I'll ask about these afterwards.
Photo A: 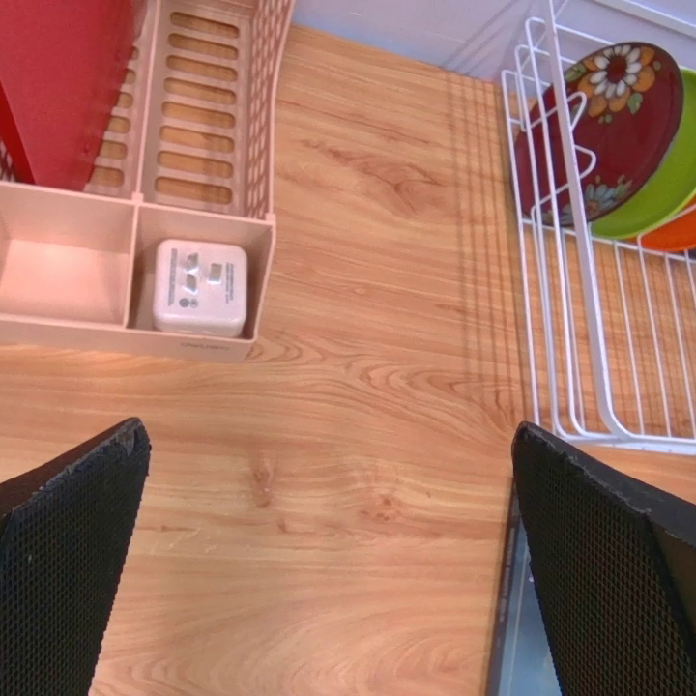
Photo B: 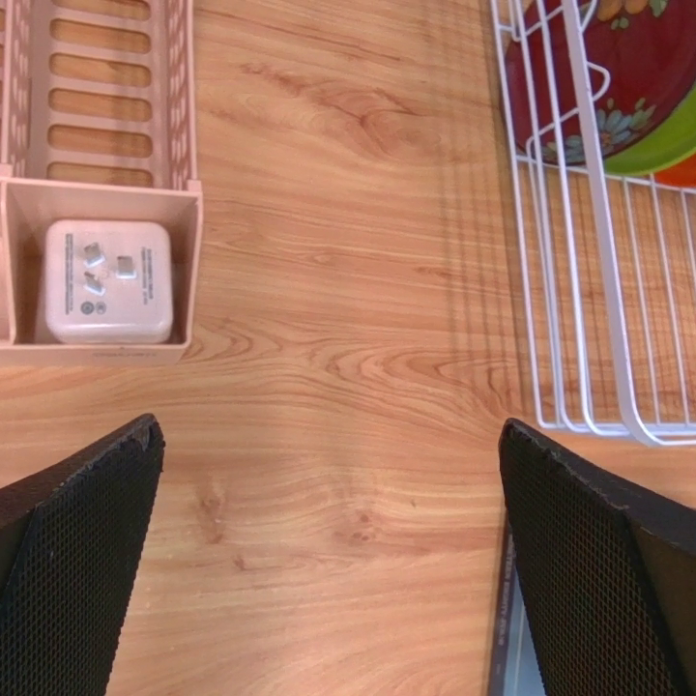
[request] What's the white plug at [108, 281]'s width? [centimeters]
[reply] 6 cm
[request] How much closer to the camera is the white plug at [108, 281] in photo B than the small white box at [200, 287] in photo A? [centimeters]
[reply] 10 cm
